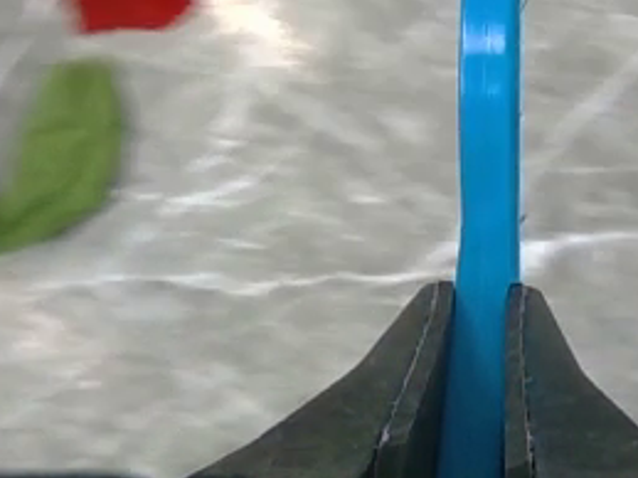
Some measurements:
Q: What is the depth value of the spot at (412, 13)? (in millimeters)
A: I'd estimate 411 mm.
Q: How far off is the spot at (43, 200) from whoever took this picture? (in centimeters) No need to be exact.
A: Its depth is about 42 cm.
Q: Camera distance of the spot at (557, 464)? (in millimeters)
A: The spot at (557, 464) sits about 80 mm away.
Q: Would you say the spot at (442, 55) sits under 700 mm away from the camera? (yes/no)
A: Yes.
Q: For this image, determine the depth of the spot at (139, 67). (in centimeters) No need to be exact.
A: It's about 43 cm away.
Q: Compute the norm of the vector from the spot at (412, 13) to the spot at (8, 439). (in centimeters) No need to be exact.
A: My estimate is 25 cm.
